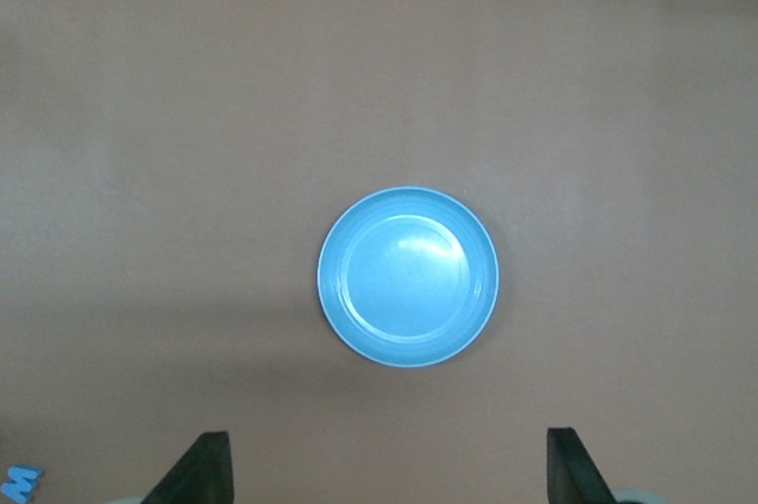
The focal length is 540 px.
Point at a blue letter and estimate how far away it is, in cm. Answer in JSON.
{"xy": [22, 482], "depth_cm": 59.3}
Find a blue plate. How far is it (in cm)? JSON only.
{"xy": [408, 277], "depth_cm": 60.4}
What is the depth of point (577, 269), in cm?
61.0
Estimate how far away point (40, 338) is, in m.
0.60
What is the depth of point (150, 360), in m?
0.60
